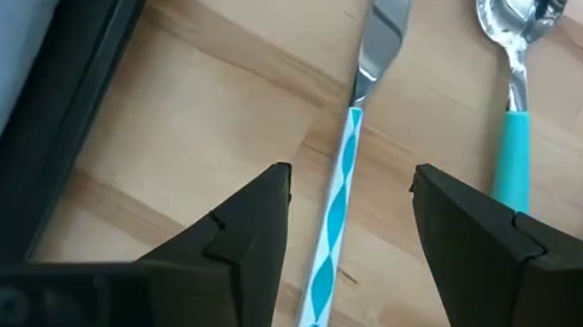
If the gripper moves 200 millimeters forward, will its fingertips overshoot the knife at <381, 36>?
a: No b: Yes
b

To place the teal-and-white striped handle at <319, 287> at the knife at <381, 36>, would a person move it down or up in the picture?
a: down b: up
b

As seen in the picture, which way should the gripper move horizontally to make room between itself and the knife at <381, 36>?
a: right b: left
b

